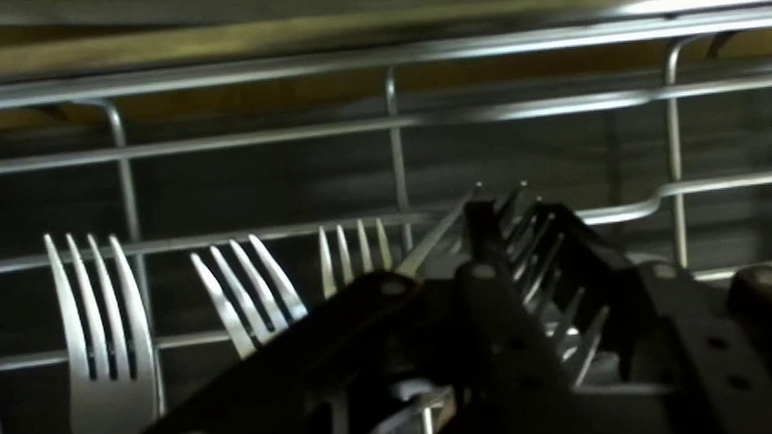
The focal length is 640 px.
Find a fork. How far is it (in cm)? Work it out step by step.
Pixel: (111, 362)
Edge pixels: (68, 362), (152, 350)
Size in the image = √((152 − 68)² + (362 − 350)²) = 85 px
Actual size ≈ 2.6 cm
Depth = focal length × actual size ÷ size in the image = 640 × 2.6 ÷ 85 = 19.6 cm
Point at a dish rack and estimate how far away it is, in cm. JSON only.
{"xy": [707, 155], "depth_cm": 22.3}
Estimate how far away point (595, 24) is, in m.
0.151
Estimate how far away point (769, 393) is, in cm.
8.6
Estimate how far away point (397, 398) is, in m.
0.122
